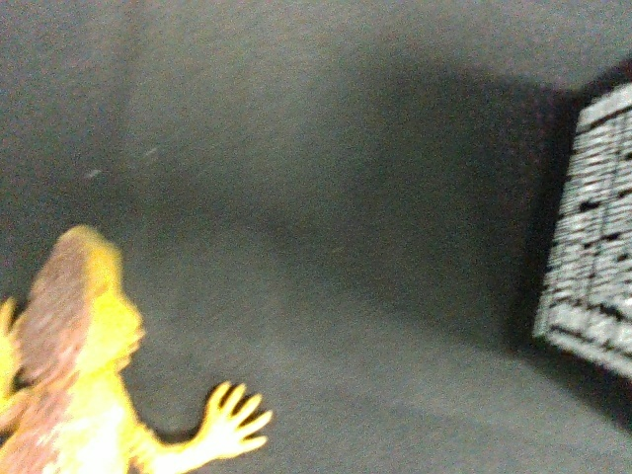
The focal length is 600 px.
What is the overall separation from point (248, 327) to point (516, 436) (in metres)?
0.099

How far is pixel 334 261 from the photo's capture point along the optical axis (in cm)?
20.8

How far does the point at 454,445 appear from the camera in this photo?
20.7 cm

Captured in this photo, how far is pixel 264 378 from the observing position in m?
0.209

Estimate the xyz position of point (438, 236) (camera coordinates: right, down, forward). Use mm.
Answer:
(42, -1, 207)

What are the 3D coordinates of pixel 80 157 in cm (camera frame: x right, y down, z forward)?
(-8.2, -2.8, 21.0)

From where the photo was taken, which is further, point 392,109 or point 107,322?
point 392,109

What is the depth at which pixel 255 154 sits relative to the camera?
209 millimetres

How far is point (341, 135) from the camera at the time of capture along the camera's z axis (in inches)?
8.19

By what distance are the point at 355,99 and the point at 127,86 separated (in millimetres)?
79

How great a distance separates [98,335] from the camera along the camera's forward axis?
0.164m

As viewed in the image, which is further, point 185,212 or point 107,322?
point 185,212

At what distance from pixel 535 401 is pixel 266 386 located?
92 mm

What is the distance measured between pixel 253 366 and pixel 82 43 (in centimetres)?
12.7

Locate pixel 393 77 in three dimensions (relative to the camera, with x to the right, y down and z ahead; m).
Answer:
(0.026, -0.055, 0.208)

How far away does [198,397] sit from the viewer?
0.209m

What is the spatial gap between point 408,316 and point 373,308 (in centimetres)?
1.2

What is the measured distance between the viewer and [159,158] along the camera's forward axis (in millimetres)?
210

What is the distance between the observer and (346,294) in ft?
0.682

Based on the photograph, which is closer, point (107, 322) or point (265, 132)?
point (107, 322)

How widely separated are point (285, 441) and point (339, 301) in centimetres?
5.2
